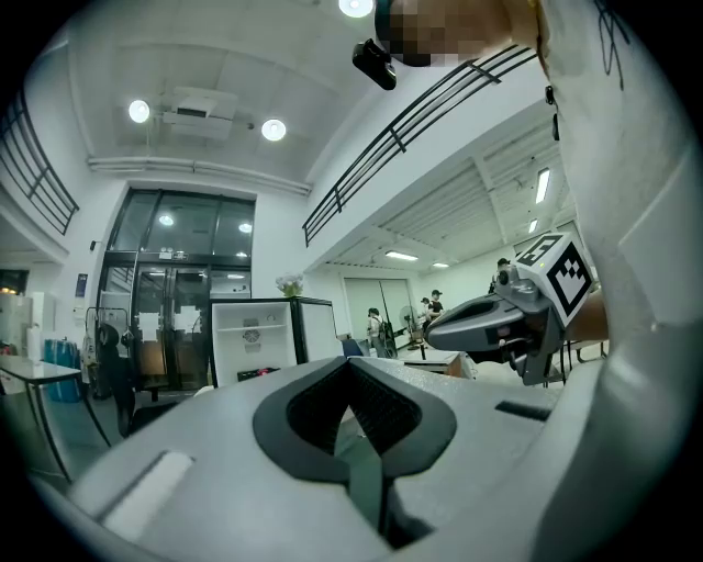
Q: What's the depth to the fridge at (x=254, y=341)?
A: 0.84 m
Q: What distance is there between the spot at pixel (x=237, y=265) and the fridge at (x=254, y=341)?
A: 3.23 m
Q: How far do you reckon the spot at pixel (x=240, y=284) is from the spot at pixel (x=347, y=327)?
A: 2.85 m
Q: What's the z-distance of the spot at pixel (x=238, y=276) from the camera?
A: 3.29 m
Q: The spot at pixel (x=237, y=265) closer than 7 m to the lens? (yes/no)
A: yes
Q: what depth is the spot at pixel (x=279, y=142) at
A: 3.18 m
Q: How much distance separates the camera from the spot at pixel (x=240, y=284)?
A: 3.26 m
